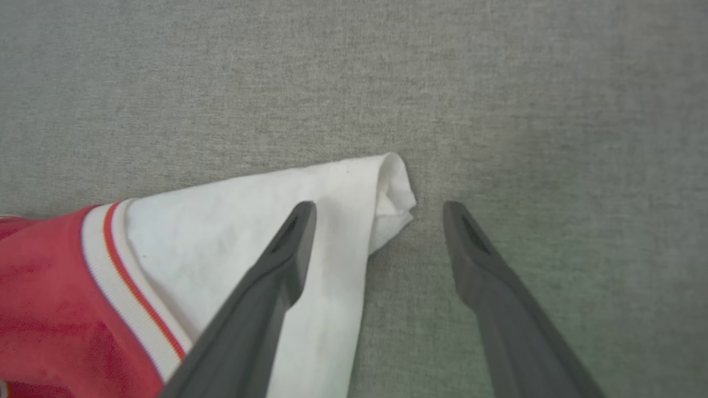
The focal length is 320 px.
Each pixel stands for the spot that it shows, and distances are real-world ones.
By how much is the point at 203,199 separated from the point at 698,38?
0.190 m

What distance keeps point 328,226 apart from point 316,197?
0.011 meters

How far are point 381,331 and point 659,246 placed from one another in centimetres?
9.9

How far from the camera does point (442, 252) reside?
0.372 feet

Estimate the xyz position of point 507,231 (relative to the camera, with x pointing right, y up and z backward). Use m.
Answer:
(0.054, -0.011, -0.108)

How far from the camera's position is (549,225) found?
0.345ft

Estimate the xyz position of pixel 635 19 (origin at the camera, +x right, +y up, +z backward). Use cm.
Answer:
(10.3, 6.6, -10.4)

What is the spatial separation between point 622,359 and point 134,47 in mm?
249

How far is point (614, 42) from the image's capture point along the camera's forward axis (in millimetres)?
105

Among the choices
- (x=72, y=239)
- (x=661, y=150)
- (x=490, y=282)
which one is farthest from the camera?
(x=72, y=239)

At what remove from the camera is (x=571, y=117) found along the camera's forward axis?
0.106 meters

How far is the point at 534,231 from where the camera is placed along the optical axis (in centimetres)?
10.6

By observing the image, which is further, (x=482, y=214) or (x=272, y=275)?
(x=482, y=214)

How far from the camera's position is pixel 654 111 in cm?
10.0

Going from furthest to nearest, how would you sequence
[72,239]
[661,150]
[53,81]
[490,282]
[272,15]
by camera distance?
1. [53,81]
2. [272,15]
3. [72,239]
4. [661,150]
5. [490,282]

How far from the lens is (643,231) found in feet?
0.322

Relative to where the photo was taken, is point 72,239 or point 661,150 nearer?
point 661,150

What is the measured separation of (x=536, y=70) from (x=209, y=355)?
13.1 centimetres

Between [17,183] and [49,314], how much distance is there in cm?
9.3

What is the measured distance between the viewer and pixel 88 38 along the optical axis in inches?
6.94

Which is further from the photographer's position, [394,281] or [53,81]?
[53,81]

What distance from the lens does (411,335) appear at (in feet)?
0.376

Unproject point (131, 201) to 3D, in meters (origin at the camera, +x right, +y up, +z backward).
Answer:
(-0.089, -0.001, -0.131)
